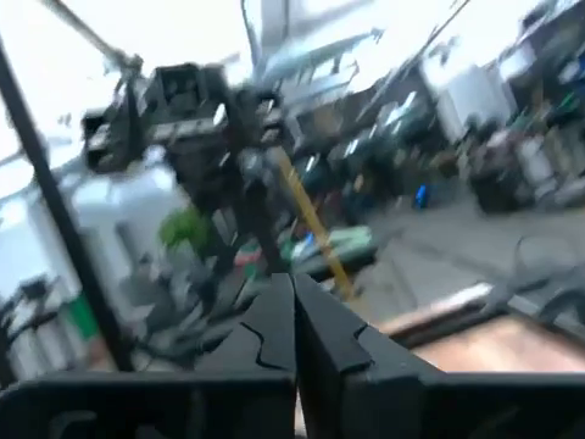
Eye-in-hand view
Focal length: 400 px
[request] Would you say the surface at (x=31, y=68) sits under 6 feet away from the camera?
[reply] No
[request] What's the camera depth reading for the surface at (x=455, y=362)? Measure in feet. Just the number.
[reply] 2.2
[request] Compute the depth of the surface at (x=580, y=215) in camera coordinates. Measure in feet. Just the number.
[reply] 11.9
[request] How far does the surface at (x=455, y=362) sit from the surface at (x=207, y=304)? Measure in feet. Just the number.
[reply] 3.8
